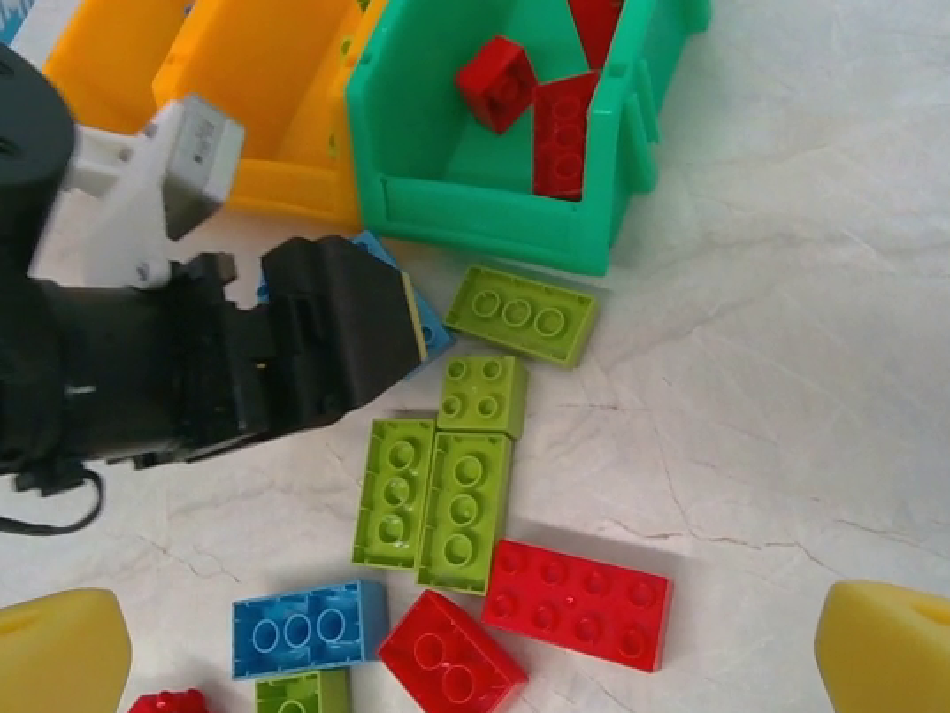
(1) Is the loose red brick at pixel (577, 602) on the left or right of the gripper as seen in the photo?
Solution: right
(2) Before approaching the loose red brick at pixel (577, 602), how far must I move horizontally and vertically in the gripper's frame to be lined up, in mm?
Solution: right 40 and down 114
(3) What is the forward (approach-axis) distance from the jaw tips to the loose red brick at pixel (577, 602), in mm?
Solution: 116
